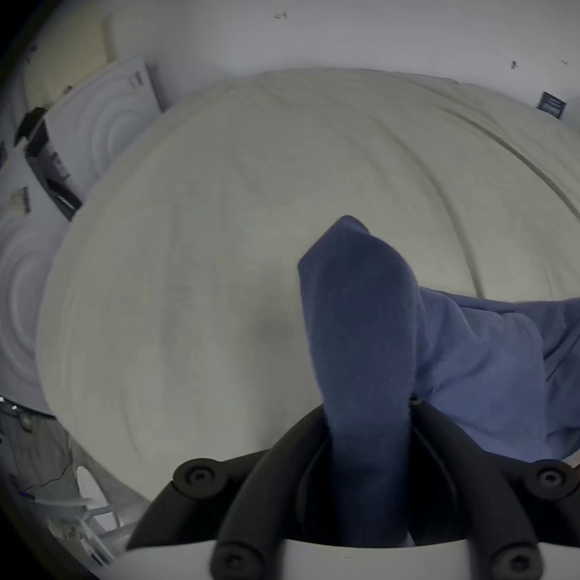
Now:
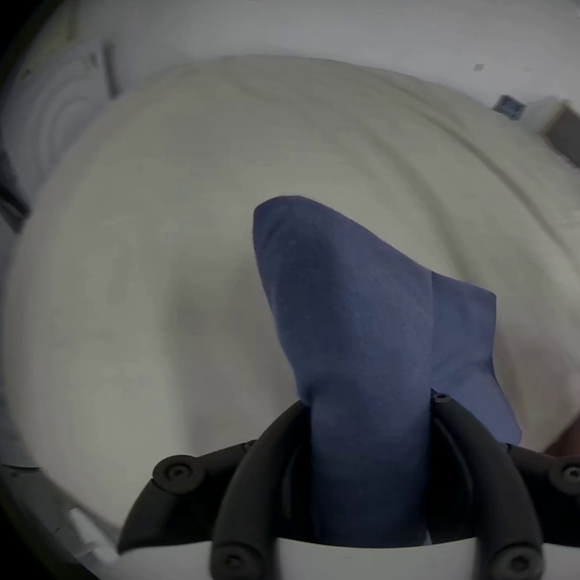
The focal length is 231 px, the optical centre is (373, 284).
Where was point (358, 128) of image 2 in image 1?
[371, 127]
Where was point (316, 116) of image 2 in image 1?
[332, 120]
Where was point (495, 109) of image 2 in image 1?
[539, 108]
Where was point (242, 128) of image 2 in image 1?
[263, 135]
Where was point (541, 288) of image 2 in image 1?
[574, 289]
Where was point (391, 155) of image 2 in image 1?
[400, 149]
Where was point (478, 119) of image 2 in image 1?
[513, 117]
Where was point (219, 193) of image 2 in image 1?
[232, 189]
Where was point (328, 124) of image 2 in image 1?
[341, 126]
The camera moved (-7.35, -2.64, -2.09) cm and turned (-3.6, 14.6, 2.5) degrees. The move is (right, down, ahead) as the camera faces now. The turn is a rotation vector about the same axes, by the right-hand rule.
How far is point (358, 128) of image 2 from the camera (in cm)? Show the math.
Same point in image 1: (371, 127)
Lens distortion: too large to triangulate
Depth ~ 32.8 cm
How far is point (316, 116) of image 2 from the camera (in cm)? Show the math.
Same point in image 1: (332, 120)
Lens distortion: too large to triangulate
Depth ~ 31.4 cm
